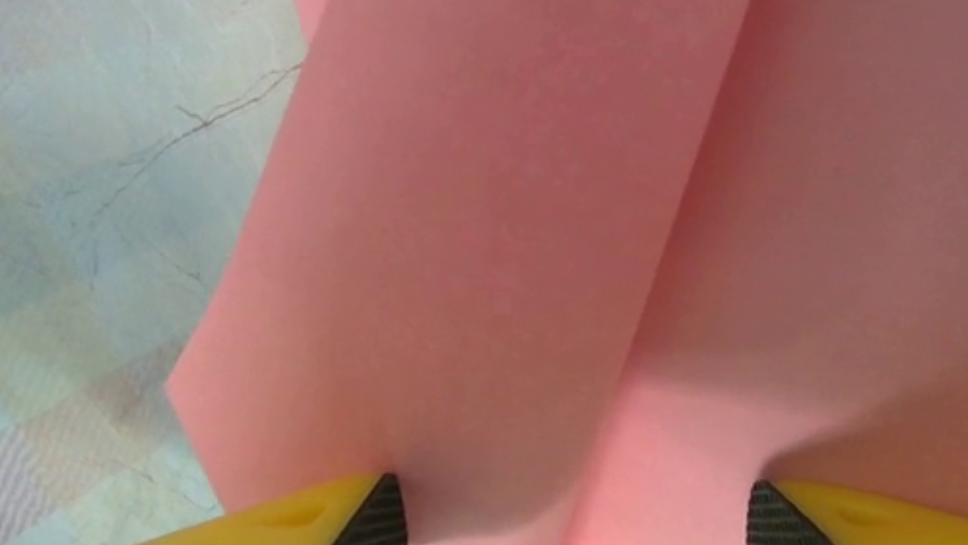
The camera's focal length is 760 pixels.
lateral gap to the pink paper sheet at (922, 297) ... Right 1.2 in
